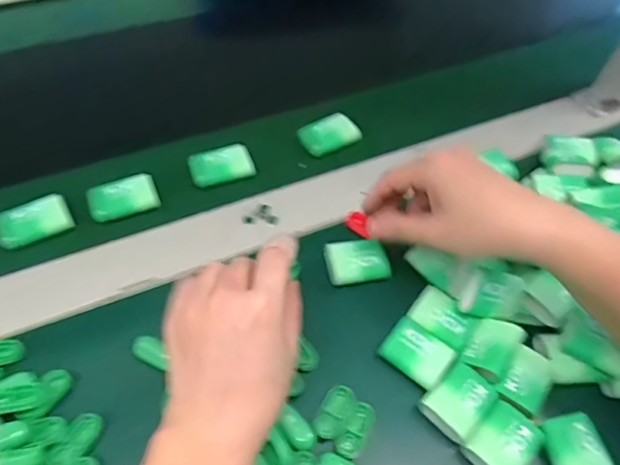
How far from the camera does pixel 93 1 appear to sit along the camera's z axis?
0.63 metres

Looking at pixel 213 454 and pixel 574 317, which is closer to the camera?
pixel 213 454

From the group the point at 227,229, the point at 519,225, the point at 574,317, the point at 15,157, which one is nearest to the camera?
the point at 519,225

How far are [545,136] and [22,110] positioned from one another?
0.63 meters

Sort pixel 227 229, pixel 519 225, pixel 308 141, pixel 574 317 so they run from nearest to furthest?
pixel 519 225 < pixel 574 317 < pixel 227 229 < pixel 308 141

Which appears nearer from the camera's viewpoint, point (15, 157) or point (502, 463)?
point (502, 463)

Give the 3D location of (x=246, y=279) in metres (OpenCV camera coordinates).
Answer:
(-0.036, 0.027, 0.274)

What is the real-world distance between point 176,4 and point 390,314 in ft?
1.80

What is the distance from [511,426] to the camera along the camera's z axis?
1.014 feet

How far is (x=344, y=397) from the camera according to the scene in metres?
0.32

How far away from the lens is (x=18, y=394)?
0.30 meters

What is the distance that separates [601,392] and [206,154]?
0.36 meters

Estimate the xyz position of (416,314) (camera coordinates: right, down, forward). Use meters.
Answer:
(0.077, 0.060, 0.353)

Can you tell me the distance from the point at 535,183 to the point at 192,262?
295 millimetres

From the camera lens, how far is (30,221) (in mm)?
382

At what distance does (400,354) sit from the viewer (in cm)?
33.3

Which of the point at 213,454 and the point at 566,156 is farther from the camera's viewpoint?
the point at 566,156

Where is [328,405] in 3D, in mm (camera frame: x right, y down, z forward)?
(12, 112, 314)

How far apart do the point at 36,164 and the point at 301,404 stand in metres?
0.55

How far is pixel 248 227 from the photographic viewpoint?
1.314 ft

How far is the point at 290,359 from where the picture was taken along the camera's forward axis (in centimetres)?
27.7

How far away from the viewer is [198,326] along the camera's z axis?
0.852 feet

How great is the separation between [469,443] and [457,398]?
0.090 ft
